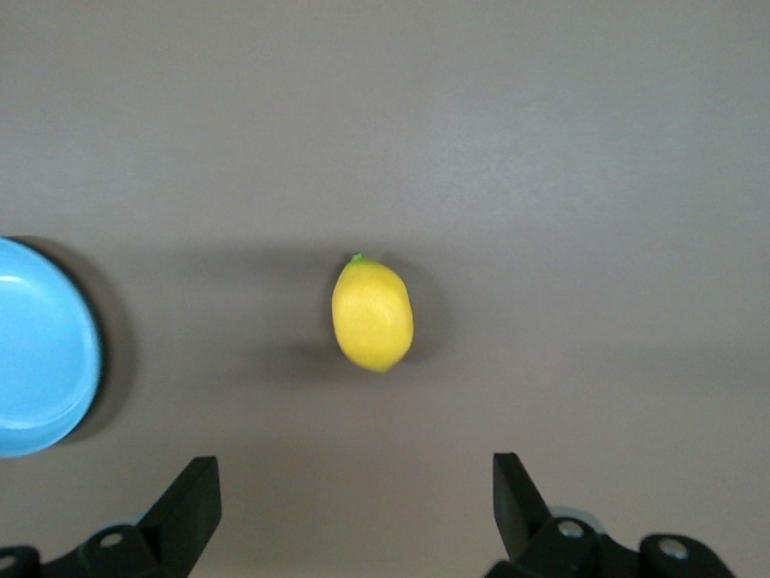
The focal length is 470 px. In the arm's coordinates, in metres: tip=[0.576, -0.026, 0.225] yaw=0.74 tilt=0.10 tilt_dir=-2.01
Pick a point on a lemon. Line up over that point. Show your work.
Lemon: at (373, 319)
Spot straight below the gripper: (392, 336)
Error right in the picture ≈ -0.013 m
Error up in the picture ≈ 0.012 m
Picture right, in the arm's axes = (cos(yaw), sin(yaw)) = (cos(0.74), sin(0.74)) = (0.738, 0.674)
Picture up, in the arm's axes = (-sin(yaw), cos(yaw)) = (-0.674, 0.738)
Move = error right × picture right + error up × picture up = -0.013 × (0.738, 0.674) + 0.012 × (-0.674, 0.738) = (-0.018, 0.000) m
New position = tip + move = (0.576, -0.026) + (-0.018, 0.000) = (0.558, -0.026) m
Length of the move = √((-0.018)² + 0.000²) = 0.018 m
Lined up before moving (within 0.02 m)? 0.018 < 0.02, so yes
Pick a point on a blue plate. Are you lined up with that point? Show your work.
Blue plate: at (49, 334)
Spot straight below the gripper: (392, 336)
Error right in the picture ≈ -0.309 m
Error up in the picture ≈ -0.015 m
Picture right, in the arm's axes = (cos(yaw), sin(yaw)) = (cos(0.74), sin(0.74)) = (0.738, 0.674)
Picture up, in the arm's axes = (-sin(yaw), cos(yaw)) = (-0.674, 0.738)
Move = error right × picture right + error up × picture up = -0.309 × (0.738, 0.674) + (-0.015) × (-0.674, 0.738) = (-0.218, -0.219) m
New position = tip + move = (0.576, -0.026) + (-0.218, -0.219) = (0.358, -0.245) m
Length of the move = √((-0.218)² + (-0.219)²) = 0.309 m
Lined up (within 0.02 m)? 0.309 ≥ 0.02, so no
